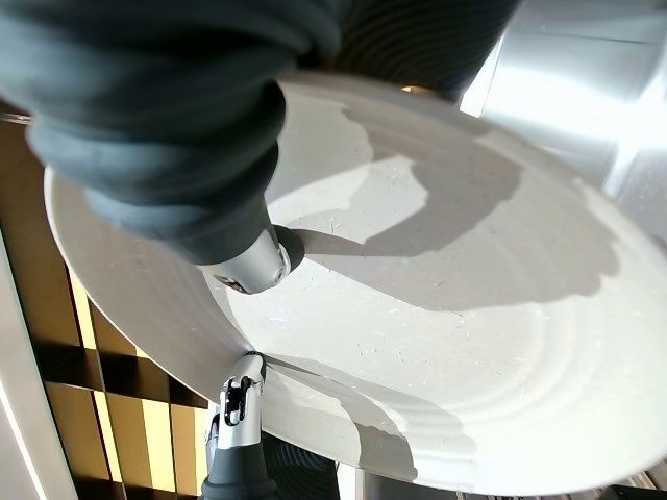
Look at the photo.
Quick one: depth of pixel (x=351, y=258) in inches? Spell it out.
Five inches

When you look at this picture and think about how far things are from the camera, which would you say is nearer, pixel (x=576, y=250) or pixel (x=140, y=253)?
Pixel (x=576, y=250)

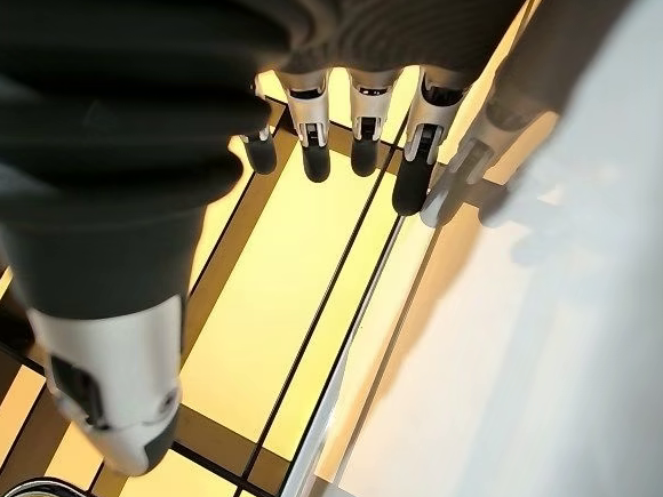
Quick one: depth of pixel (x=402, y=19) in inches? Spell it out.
Three inches

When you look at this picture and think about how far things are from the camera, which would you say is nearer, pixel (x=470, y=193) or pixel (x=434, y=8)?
Pixel (x=434, y=8)

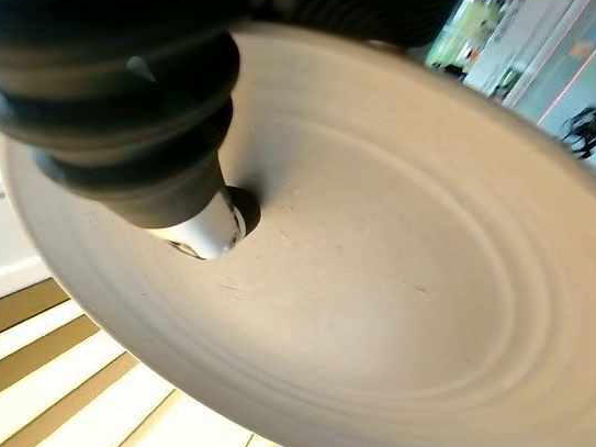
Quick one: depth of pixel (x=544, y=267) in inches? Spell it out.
Three inches

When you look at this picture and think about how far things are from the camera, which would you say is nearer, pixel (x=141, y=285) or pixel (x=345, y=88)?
Pixel (x=345, y=88)

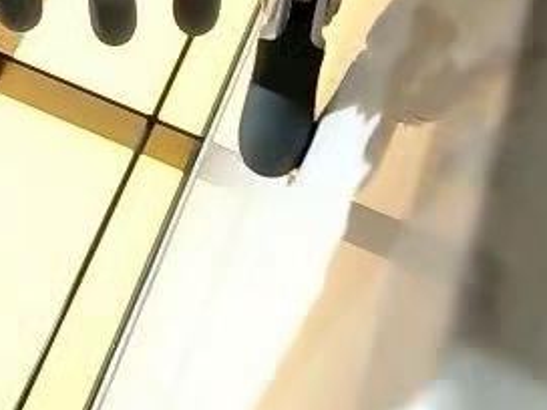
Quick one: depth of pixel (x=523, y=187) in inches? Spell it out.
Three inches

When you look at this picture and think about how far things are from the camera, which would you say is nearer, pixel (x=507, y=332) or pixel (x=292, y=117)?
Pixel (x=507, y=332)

